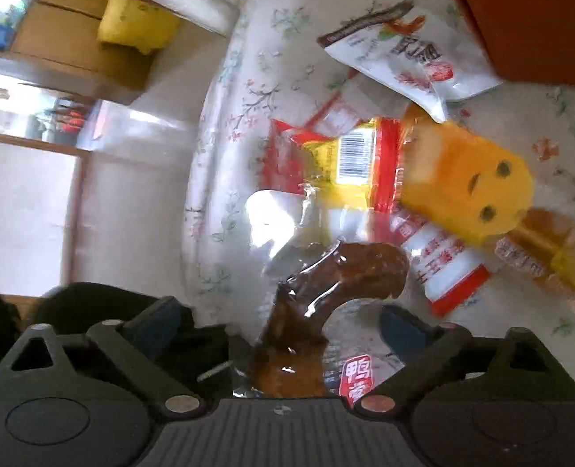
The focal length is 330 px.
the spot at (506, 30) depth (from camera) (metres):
0.08
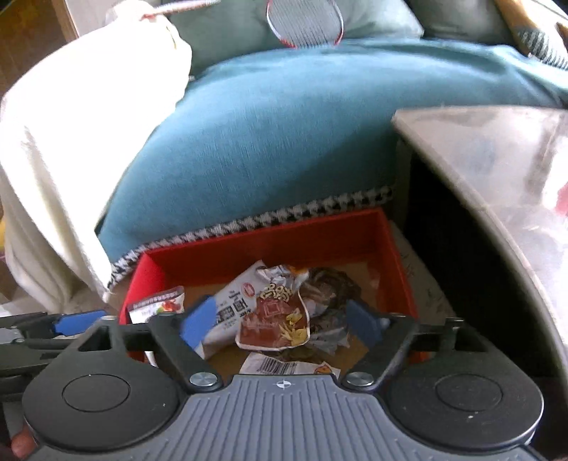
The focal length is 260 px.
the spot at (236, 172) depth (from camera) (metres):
0.25
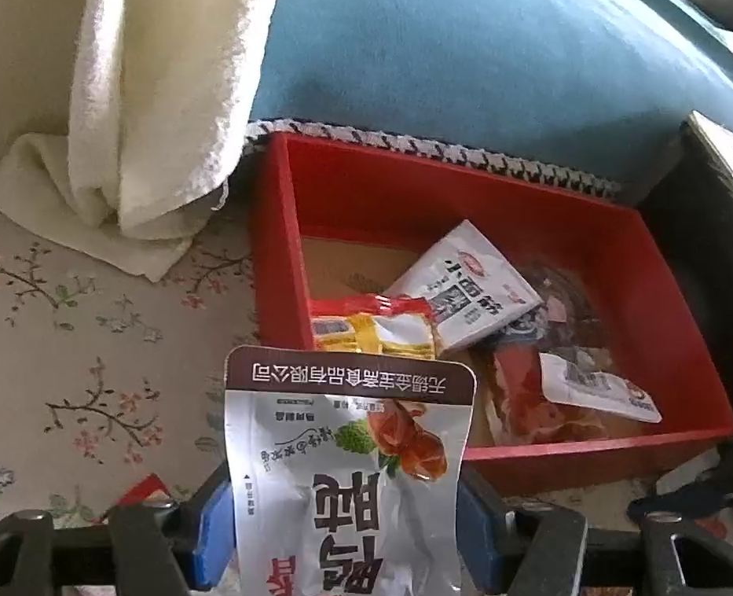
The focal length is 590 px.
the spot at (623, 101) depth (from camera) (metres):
0.38
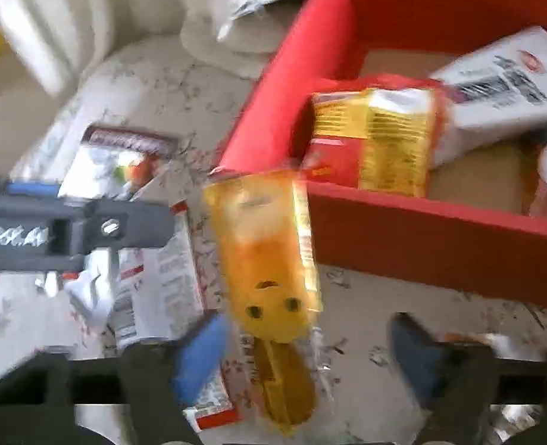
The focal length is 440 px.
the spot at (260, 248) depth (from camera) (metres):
0.13
